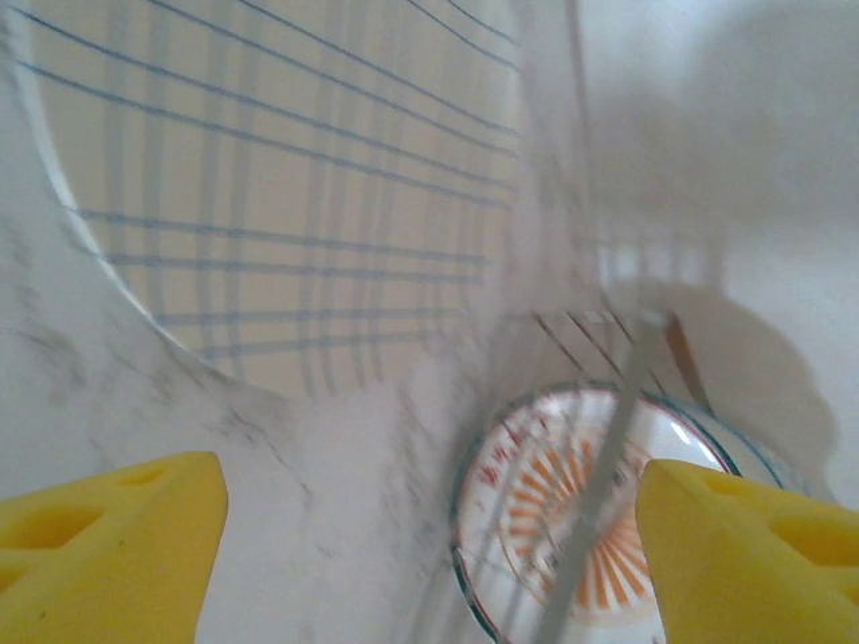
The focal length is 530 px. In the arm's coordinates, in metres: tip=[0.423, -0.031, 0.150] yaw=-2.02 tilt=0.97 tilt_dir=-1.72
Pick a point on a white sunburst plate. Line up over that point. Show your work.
White sunburst plate: pixel (529, 466)
Going straight down, the gripper lands at: (106, 343)
Offset right in the image ≈ 0.216 m
Offset up in the image ≈ -0.129 m
Image right, in the arm's axes = (cos(yaw), sin(yaw)) = (cos(-2.02), sin(-2.02)) = (-0.434, -0.901)
Image up, in the arm's axes = (-sin(yaw), cos(yaw)) = (0.901, -0.434)
Move = offset right * image right + offset up * image up = 0.216 * (-0.434, -0.901) + (-0.129) * (0.901, -0.434) = (-0.210, -0.139) m
New position = tip + move = (0.423, -0.031) + (-0.210, -0.139) = (0.213, -0.170) m
Length of the move = sqrt((-0.210)^2 + (-0.139)^2) = 0.252 m
Already lined up (within 0.02 m)? 0.252 >= 0.02, so no
